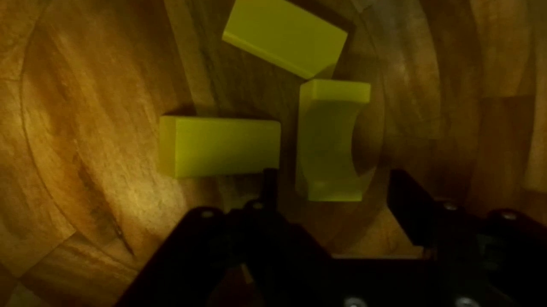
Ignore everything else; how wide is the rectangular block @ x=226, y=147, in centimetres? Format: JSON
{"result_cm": 3}
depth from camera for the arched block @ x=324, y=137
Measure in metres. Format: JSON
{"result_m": 0.17}
